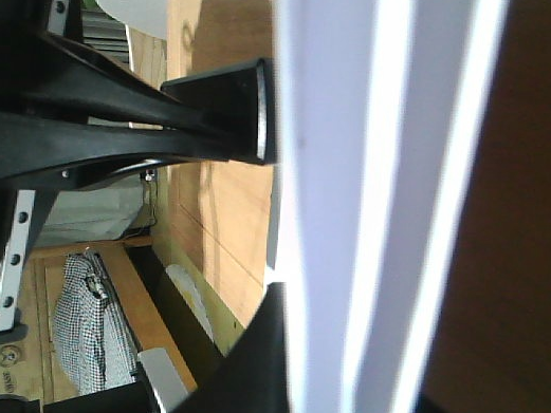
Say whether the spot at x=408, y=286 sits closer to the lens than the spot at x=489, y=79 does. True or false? true
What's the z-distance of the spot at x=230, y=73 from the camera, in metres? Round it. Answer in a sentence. From the lens, the spot at x=230, y=73 is about 0.18 m away.
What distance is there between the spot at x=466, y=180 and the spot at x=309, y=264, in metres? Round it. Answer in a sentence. Taking depth into account, the spot at x=466, y=180 and the spot at x=309, y=264 are 0.10 m apart.
